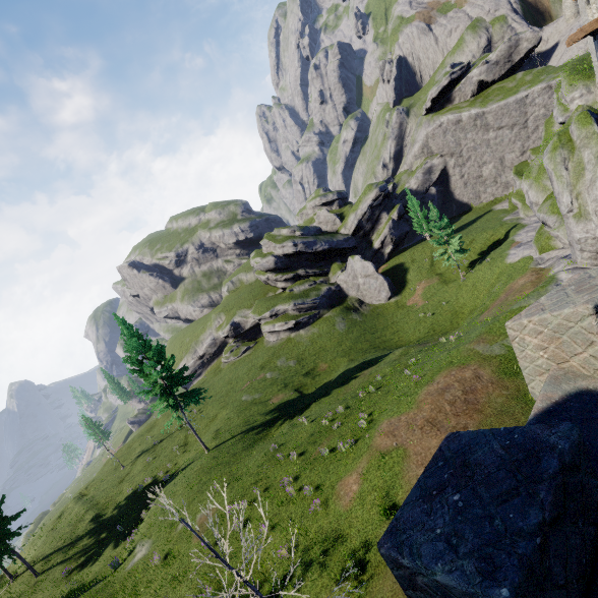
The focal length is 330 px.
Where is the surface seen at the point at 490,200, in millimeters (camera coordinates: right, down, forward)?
(35320, -18049, 58970)

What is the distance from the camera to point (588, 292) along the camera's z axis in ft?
11.6

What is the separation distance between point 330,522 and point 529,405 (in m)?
11.3

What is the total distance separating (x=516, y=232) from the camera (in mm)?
41007

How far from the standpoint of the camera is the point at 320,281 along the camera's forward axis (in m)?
57.0

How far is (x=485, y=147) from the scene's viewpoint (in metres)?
54.5

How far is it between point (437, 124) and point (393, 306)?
35634mm

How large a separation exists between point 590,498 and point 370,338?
42524 millimetres

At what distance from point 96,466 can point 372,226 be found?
84.8m

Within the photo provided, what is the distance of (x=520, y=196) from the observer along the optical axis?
46.6 meters

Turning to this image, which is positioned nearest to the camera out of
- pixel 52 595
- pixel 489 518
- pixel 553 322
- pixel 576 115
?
pixel 489 518

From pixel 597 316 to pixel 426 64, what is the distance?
95028mm

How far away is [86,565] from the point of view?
27.8m

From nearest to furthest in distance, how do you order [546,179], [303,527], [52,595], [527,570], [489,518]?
[527,570], [489,518], [303,527], [52,595], [546,179]

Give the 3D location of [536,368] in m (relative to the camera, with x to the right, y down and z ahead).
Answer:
(3.24, 0.95, 4.33)

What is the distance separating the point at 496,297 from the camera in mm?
31278

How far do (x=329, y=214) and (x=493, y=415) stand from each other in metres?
51.3

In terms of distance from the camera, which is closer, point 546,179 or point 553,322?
point 553,322

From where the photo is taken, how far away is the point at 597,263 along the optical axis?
20.9 meters

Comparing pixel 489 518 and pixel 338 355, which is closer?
pixel 489 518

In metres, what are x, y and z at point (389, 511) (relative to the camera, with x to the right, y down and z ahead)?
(4.09, 9.64, 14.59)

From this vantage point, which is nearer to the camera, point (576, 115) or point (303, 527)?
point (303, 527)

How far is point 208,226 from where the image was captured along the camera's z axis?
80.2 meters
